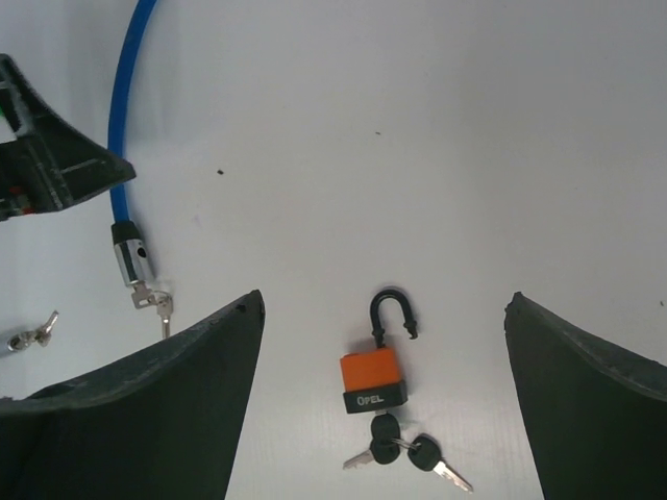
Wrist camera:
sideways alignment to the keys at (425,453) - 3 cm to the right.
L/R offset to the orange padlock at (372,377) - 1 cm to the left.
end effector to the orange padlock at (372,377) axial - 5 cm.
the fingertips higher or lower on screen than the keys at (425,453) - Higher.
